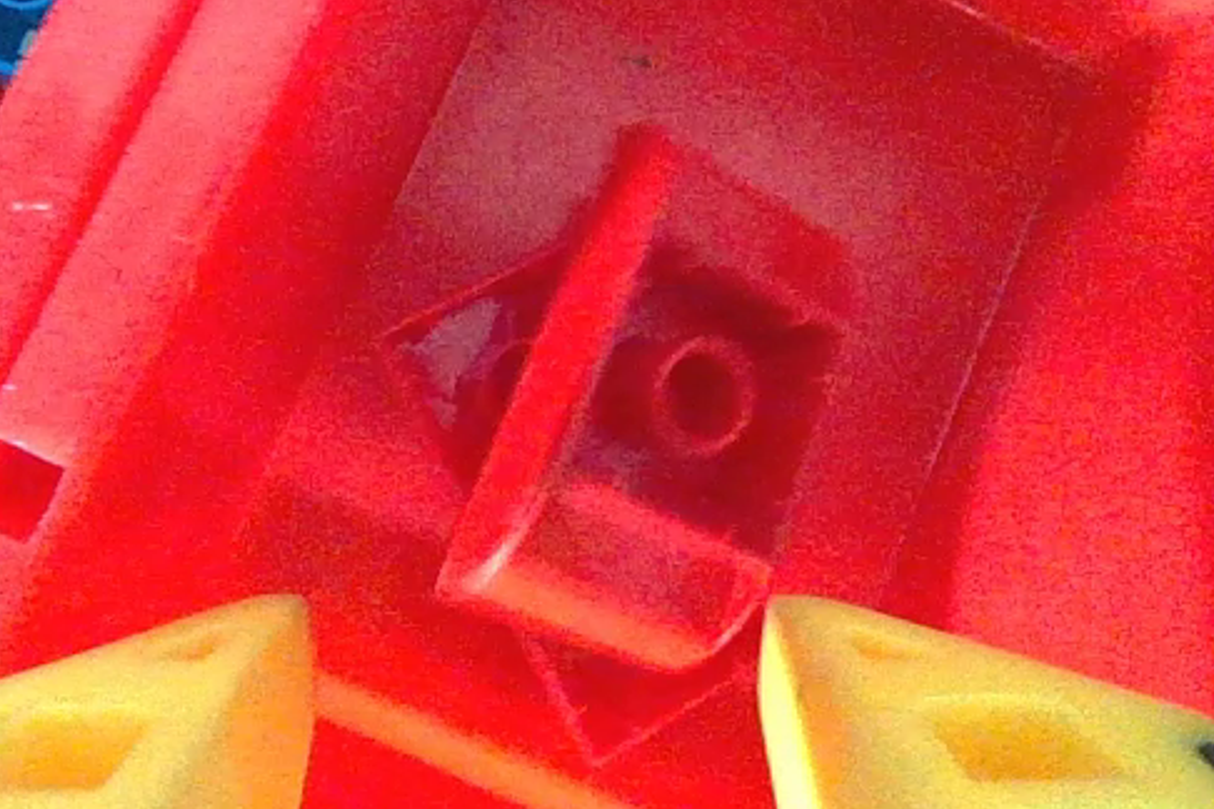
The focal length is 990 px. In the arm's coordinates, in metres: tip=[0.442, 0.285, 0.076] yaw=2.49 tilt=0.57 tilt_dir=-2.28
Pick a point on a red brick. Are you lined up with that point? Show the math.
Red brick: at (645, 390)
Going straight down, the gripper lands at: (531, 606)
Offset right in the image ≈ 0.013 m
Offset up in the image ≈ 0.024 m
Image right, in the arm's axes = (cos(yaw), sin(yaw)) = (cos(2.49), sin(2.49)) = (-0.795, 0.606)
Image up, in the arm's axes = (-sin(yaw), cos(yaw)) = (-0.606, -0.795)
Move = offset right × image right + offset up × image up = 0.013 × (-0.795, 0.606) + 0.024 × (-0.606, -0.795) = (-0.025, -0.011) m
Goal = tip + move = (0.442, 0.285) + (-0.025, -0.011) = (0.417, 0.274) m
Length of the move = √((-0.025)² + (-0.011)²) = 0.027 m
Lined up (within 0.02 m)? 0.027 ≥ 0.02, so no
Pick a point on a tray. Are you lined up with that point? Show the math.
Tray: at (1132, 41)
Going straight down, the gripper lands at: (531, 606)
Offset right in the image ≈ 0.095 m
Offset up in the image ≈ 0.078 m
Image right, in the arm's axes = (cos(yaw), sin(yaw)) = (cos(2.49), sin(2.49)) = (-0.795, 0.606)
Image up, in the arm's axes = (-sin(yaw), cos(yaw)) = (-0.606, -0.795)
Move = offset right × image right + offset up × image up = 0.095 × (-0.795, 0.606) + 0.078 × (-0.606, -0.795) = (-0.123, -0.004) m
Goal = tip + move = (0.442, 0.285) + (-0.123, -0.004) = (0.319, 0.281) m
Length of the move = √((-0.123)² + (-0.004)²) = 0.123 m
Lined up (within 0.02 m)? 0.123 ≥ 0.02, so no
